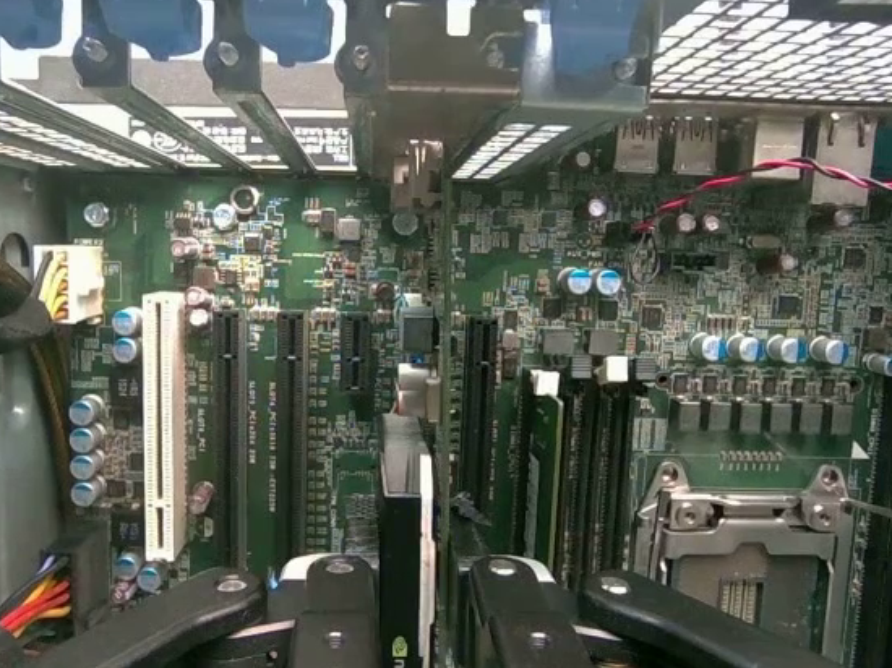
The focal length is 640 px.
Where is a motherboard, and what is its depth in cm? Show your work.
Pixel: (646, 388)
Edge pixels: (73, 435), (882, 384)
Apparent size = √((882 - 73)² + (435 - 384)²) = 811 px
Physical size ≈ 27.2 cm
Distance from the camera = focal length × physical size / apparent size = 640 × 27.2 / 811 = 21.5 cm
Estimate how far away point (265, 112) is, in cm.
11.7
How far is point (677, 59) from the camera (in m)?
0.14
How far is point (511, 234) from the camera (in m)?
0.21
